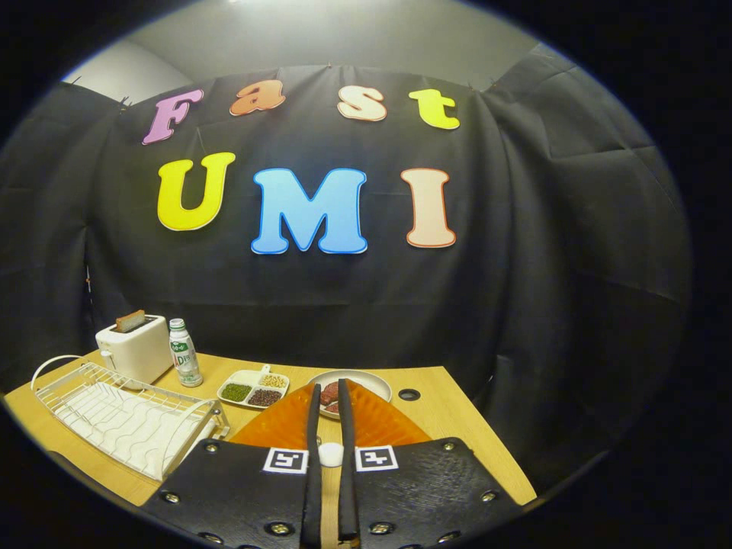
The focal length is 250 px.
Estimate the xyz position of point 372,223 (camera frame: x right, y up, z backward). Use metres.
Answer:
(0.022, 0.172, -0.729)

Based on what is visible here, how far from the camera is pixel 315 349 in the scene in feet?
2.398

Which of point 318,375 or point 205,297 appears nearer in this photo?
point 318,375

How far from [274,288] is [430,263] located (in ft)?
1.582

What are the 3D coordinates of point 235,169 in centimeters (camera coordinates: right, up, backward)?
(-39.0, 38.4, -63.9)

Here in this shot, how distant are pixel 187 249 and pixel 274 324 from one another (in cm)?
39.5

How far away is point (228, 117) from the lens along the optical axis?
1.989ft

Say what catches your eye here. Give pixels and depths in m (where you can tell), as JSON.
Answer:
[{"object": "wooden table", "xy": [448, 412], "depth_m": 0.448}, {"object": "white wire dish rack", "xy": [125, 415]}, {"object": "white toaster", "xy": [136, 351], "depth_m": 0.347}]

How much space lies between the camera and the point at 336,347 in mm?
741

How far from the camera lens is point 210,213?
638 mm

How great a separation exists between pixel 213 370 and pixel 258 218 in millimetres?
521

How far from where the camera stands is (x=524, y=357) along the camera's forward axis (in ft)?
2.214

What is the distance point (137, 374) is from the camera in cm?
33.4

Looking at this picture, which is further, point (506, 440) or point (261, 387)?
point (506, 440)

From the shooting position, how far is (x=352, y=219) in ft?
2.354

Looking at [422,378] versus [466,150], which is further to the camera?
[466,150]

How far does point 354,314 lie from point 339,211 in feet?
1.159

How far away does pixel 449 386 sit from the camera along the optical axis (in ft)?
1.845
